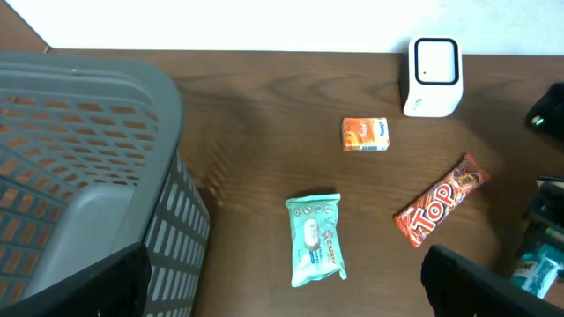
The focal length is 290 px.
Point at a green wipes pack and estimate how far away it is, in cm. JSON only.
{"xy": [318, 261], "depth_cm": 39.3}
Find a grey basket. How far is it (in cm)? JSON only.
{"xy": [99, 193], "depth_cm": 47.1}
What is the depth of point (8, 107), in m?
0.303
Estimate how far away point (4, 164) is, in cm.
34.4
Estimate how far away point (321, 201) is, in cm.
43.4
